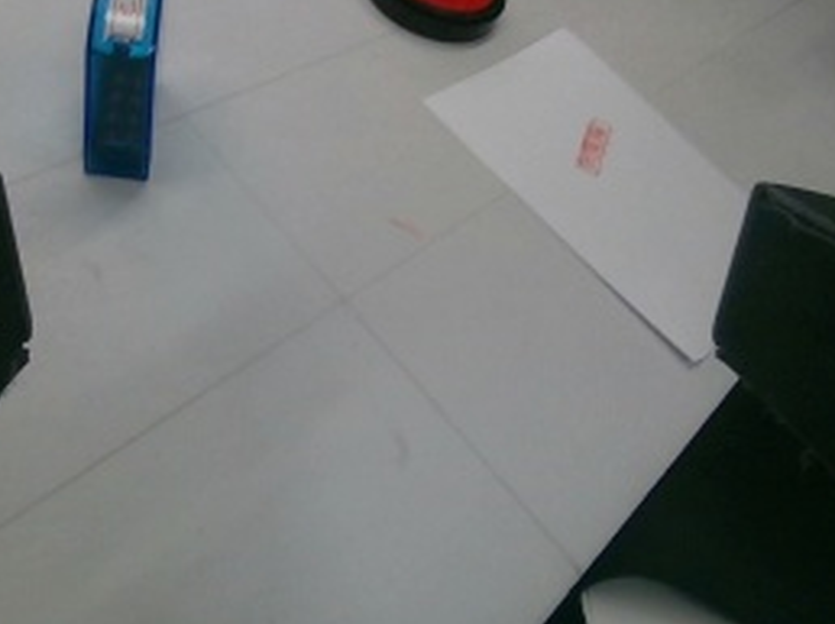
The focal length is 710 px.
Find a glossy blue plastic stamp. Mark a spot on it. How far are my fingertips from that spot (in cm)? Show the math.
Where the fingertips would meet: pixel (354, 238), depth: about 10.8 cm
Glossy blue plastic stamp: pixel (124, 11), depth: about 20.1 cm
Forward = object depth - fingertip depth = 20.1 - 10.8 = 9.3 cm
Right of the fingertips: about -6.2 cm
Down from the fingertips: about -7.0 cm
Straight-line distance = sqrt(forward^2 + right^2 + down^2) = sqrt(9.3^2 + (-6.2)^2 + (-7.0)^2) = 13.2 cm
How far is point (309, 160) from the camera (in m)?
0.260
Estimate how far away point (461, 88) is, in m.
0.305
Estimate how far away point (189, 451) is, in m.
0.190
